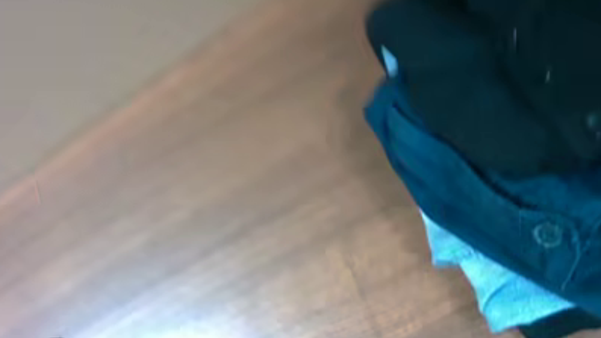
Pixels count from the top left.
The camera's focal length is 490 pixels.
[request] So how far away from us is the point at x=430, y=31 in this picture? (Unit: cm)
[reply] 33.6cm
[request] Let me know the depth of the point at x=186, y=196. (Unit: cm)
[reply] 52.9cm
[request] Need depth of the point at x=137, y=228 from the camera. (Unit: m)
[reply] 0.544m
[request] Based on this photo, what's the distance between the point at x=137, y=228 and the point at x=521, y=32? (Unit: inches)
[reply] 16.8in
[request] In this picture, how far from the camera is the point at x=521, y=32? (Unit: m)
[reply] 0.292m
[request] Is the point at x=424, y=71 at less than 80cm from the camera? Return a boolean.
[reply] true
